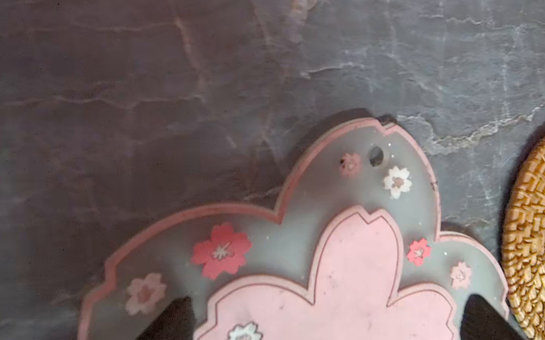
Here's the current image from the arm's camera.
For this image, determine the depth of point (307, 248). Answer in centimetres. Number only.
11.9
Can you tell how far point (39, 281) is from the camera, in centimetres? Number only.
10.0
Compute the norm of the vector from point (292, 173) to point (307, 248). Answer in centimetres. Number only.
2.4
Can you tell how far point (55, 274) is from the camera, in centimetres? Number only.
10.1
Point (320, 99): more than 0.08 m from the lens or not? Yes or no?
Yes
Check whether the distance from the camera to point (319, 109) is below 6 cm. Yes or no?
No
